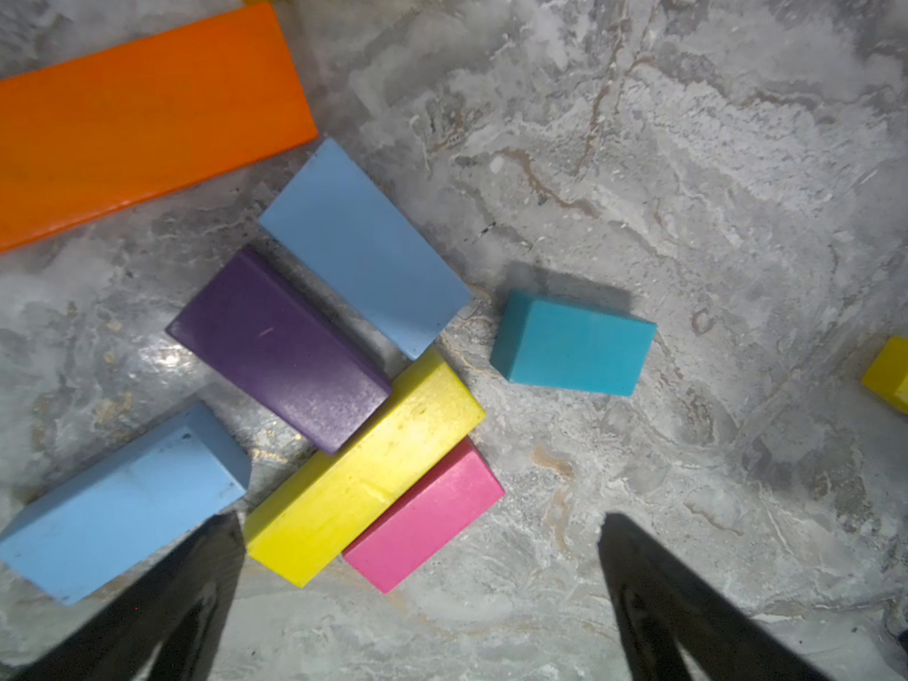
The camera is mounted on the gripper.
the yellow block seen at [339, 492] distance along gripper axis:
2.9 cm
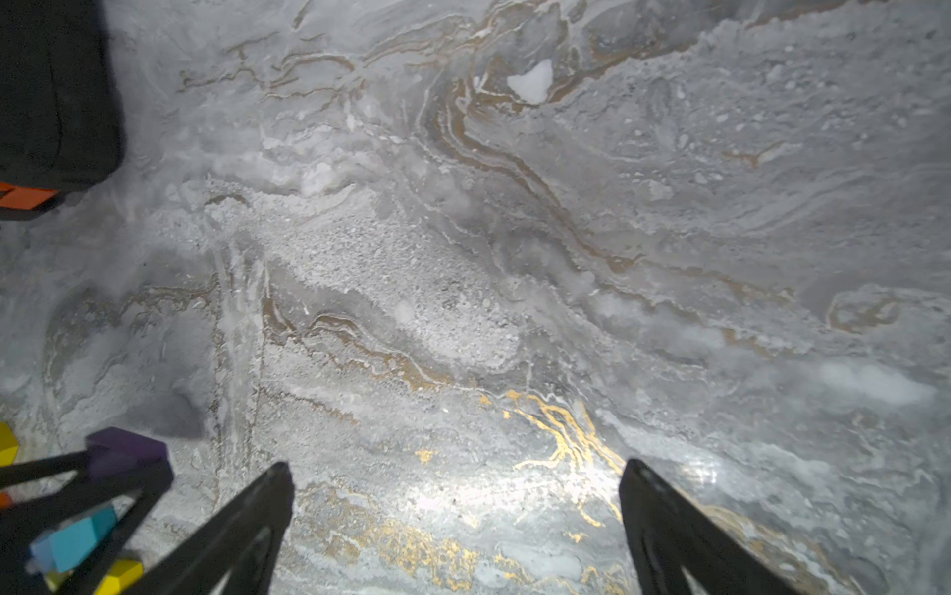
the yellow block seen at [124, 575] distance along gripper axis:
6.9 cm
